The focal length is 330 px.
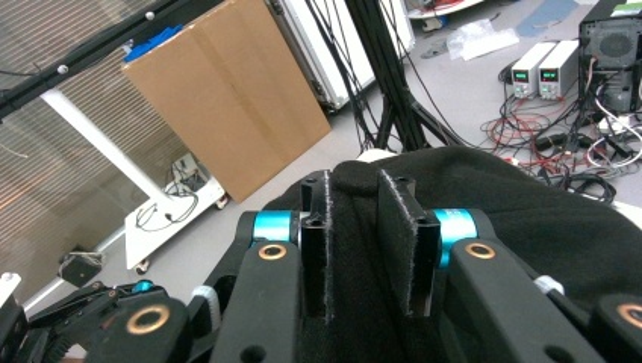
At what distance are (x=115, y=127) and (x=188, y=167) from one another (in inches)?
20.28

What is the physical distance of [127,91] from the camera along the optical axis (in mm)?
2069

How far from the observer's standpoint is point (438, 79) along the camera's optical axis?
1953 mm

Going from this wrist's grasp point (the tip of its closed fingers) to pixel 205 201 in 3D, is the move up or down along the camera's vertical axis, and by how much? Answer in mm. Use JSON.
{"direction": "down", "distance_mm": 119}

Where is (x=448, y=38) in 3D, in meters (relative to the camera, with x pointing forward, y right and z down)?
(2.274, 0.890, -0.991)

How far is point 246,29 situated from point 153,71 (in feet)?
1.517

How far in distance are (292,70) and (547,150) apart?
3.926 feet

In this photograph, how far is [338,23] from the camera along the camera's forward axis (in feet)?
3.478

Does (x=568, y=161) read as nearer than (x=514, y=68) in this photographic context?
Yes

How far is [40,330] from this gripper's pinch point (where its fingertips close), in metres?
0.296

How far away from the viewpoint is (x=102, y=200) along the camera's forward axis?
2.311 metres

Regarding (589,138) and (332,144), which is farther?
(332,144)

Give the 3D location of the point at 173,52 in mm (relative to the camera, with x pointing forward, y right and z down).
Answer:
(1464, -658, -577)

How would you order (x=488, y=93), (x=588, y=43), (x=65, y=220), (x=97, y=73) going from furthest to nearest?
(x=65, y=220) > (x=97, y=73) > (x=488, y=93) > (x=588, y=43)

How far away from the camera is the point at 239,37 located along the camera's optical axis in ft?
5.078

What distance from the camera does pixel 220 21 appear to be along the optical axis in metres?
1.495

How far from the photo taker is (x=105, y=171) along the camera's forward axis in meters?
2.260

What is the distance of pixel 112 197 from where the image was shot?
234.0cm

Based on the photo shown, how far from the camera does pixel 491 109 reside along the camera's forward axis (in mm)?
1548

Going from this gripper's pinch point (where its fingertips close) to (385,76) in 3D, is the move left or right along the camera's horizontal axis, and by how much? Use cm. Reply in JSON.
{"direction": "right", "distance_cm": 23.3}

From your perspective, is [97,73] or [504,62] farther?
[97,73]

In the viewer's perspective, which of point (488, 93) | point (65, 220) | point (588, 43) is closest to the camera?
point (588, 43)

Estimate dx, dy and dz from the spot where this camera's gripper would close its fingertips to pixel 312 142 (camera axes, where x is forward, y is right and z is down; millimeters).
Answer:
(1815, -56, -229)

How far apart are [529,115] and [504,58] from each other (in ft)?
1.933

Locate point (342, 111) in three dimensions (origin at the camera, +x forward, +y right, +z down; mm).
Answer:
(2087, 141, -443)

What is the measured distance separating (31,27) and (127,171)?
925mm

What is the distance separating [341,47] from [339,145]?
811mm
